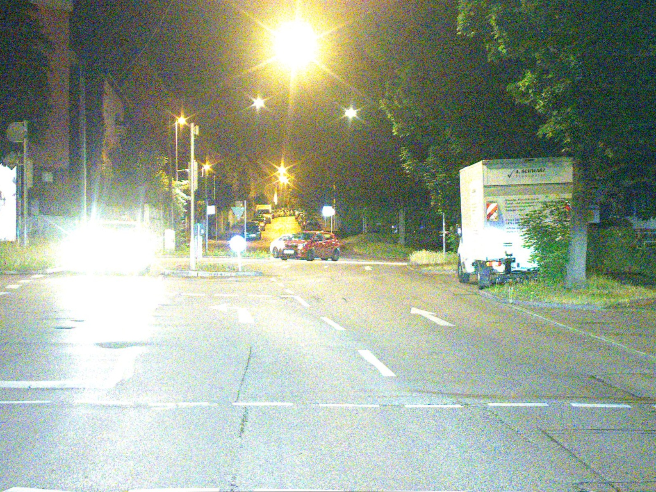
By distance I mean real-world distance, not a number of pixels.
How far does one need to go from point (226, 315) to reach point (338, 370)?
320 inches

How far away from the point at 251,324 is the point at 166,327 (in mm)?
1473

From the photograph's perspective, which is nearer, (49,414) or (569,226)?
(49,414)

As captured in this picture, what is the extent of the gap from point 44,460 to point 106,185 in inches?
2478

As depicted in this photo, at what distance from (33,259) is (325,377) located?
2583 centimetres

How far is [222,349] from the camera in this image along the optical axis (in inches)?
674

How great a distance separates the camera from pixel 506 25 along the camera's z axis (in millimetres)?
27724

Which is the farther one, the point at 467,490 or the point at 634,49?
the point at 634,49

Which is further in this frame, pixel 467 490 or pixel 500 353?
pixel 500 353

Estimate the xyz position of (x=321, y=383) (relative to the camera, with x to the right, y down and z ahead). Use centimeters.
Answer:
(-6, 134, 1374)

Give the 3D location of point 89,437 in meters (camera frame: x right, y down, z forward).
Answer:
(-1.71, 1.37, 10.07)

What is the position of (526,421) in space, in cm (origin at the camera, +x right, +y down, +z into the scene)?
(157, 138, 1117)

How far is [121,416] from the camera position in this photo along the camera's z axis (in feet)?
36.8

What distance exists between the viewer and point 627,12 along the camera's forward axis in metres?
25.9

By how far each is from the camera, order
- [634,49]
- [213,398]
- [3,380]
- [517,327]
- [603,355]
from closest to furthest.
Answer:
1. [213,398]
2. [3,380]
3. [603,355]
4. [517,327]
5. [634,49]

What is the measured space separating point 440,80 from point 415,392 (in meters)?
31.5

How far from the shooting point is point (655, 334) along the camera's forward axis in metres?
20.2

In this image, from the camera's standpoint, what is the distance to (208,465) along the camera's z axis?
8955 mm

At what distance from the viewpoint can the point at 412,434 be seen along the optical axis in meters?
10.3

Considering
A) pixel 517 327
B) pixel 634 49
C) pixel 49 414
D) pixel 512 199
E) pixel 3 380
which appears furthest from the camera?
pixel 512 199

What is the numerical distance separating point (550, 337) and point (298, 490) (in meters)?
12.2

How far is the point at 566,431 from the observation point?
34.8 feet

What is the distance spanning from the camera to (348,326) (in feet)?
68.7
